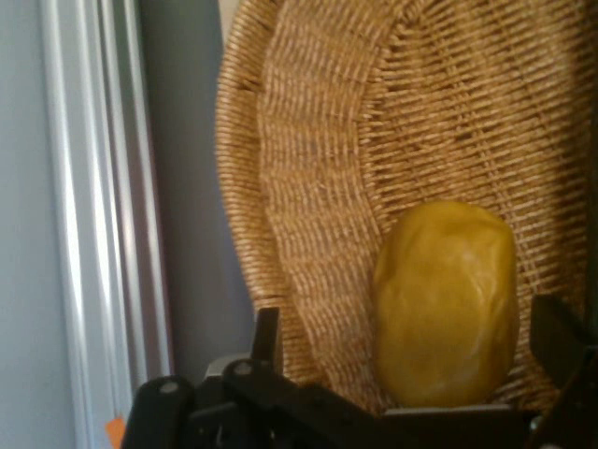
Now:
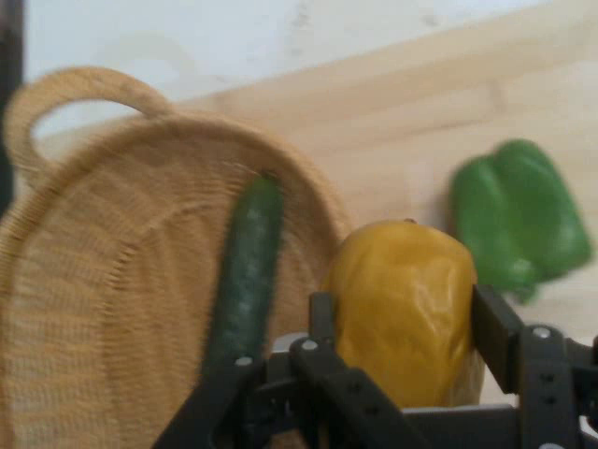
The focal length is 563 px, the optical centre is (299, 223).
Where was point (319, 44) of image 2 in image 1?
out of view
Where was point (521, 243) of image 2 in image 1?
out of view
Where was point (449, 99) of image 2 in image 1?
out of view
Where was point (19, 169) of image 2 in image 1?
out of view
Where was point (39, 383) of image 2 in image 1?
[304, 220]
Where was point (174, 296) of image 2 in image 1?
[485, 90]
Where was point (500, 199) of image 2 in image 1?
out of view
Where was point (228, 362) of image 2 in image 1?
on the gripper
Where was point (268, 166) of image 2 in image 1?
out of view
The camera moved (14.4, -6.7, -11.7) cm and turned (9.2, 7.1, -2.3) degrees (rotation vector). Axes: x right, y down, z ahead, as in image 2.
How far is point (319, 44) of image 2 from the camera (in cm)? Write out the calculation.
In image 1: out of view, so can't triangulate
Depth by eye ≈ 41.4 cm
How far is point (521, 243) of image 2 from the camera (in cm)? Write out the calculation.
In image 1: out of view, so can't triangulate
Depth by eye ≈ 29.0 cm
